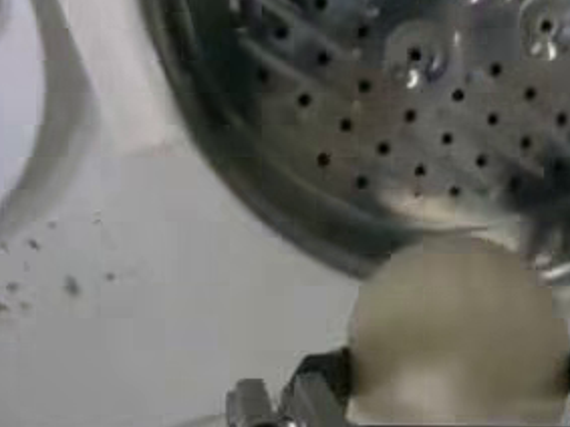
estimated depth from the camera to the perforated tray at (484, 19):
0.315 meters
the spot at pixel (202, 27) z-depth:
0.317 meters
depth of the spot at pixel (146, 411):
0.601 meters
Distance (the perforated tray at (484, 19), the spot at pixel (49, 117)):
0.317 meters
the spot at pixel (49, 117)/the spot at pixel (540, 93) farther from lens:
the spot at pixel (49, 117)
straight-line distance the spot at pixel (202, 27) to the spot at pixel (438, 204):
0.147 meters
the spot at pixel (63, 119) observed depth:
0.499 meters
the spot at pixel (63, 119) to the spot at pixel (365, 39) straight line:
0.259 meters
